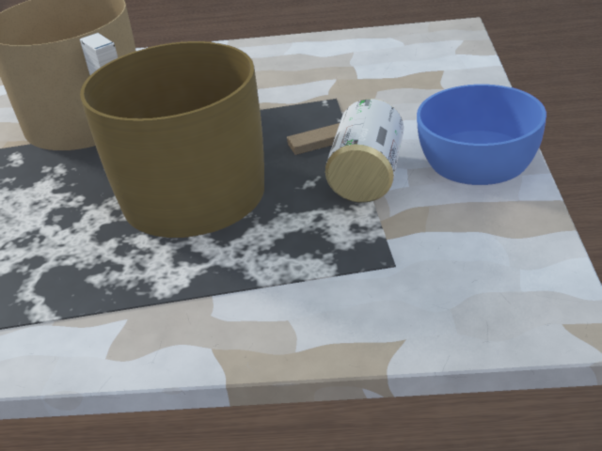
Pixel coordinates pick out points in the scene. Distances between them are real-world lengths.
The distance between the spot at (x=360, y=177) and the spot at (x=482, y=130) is 20.6cm.
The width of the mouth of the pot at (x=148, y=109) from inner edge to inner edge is 17.5cm.
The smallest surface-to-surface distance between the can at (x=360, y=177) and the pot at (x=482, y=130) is 1.6cm.
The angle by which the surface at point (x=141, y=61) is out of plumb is 0°.
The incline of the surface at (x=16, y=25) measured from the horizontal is 89°.
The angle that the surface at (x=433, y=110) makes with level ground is 85°.
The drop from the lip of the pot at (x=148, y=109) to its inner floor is 14.1cm.
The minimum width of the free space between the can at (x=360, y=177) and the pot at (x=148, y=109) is 7.2cm.
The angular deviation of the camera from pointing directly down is 54°.
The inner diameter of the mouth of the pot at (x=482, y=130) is 13.4cm.
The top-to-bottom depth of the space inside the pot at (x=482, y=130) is 5.5cm.
